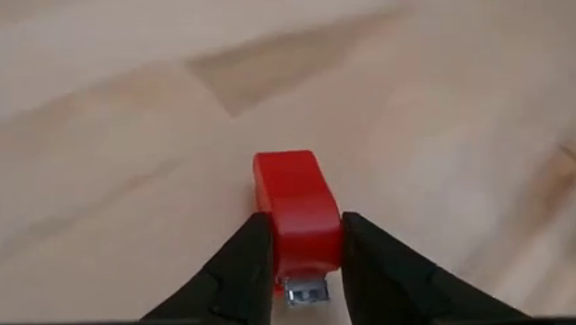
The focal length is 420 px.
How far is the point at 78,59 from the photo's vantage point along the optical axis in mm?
157

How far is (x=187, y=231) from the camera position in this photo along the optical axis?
4.85 inches

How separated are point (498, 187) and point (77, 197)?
0.143m

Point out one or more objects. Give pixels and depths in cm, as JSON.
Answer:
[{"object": "red stapler", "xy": [296, 212], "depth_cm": 9.9}]

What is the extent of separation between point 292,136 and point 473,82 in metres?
0.093

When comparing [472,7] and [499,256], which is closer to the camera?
[499,256]

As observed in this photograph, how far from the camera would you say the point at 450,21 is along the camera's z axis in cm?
21.7

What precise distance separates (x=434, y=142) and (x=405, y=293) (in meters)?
0.108

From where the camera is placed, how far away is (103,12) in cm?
17.5

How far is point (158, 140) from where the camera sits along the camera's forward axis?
5.55 inches

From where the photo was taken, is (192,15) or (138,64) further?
(192,15)

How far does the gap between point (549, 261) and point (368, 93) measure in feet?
0.285

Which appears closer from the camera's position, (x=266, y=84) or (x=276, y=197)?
(x=276, y=197)

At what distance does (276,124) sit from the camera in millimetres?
155

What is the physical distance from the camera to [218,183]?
5.32 inches

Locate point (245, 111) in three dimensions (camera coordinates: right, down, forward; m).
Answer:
(-0.016, -0.019, 0.156)

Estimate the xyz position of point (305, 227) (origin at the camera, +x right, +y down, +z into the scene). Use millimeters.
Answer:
(4, 15, 96)

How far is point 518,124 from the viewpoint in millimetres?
178
